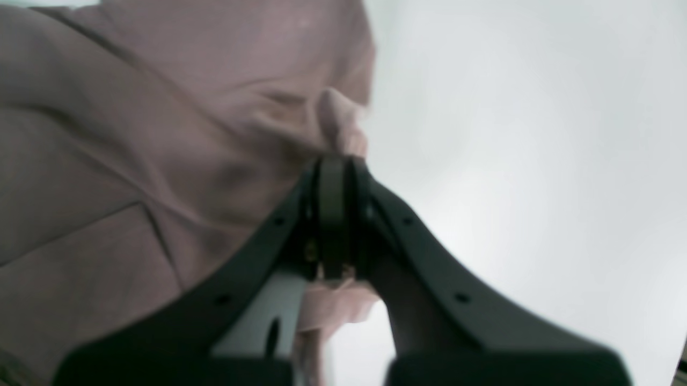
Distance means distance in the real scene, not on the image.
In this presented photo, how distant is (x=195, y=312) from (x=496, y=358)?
5.0 cm

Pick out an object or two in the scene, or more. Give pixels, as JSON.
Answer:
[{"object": "bare table", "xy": [510, 161]}, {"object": "T-shirt", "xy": [160, 134]}]

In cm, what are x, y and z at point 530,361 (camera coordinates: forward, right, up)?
(4.0, 2.5, -2.3)

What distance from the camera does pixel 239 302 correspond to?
57 mm

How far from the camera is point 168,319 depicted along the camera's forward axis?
0.053m

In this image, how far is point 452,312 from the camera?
0.180ft

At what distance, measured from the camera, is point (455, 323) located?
0.053 metres

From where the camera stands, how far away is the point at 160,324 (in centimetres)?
5.1

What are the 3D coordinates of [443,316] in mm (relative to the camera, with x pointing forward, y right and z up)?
(56, 19, -24)

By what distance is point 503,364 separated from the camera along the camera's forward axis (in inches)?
1.56

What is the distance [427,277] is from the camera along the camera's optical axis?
0.064 meters

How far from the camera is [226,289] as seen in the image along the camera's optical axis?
61 mm
